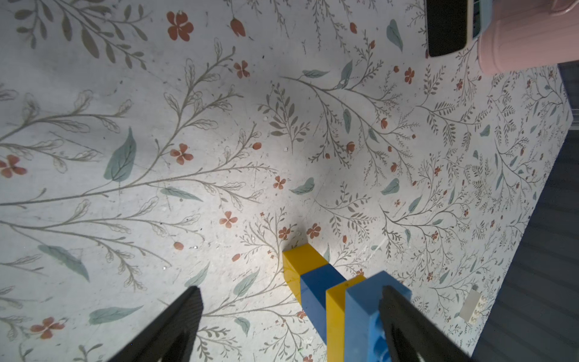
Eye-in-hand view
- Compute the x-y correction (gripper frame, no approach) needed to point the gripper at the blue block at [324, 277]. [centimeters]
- Right 3.0 centimeters; down 5.8 centimeters.
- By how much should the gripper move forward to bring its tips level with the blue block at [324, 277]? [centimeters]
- 5.7 centimeters.
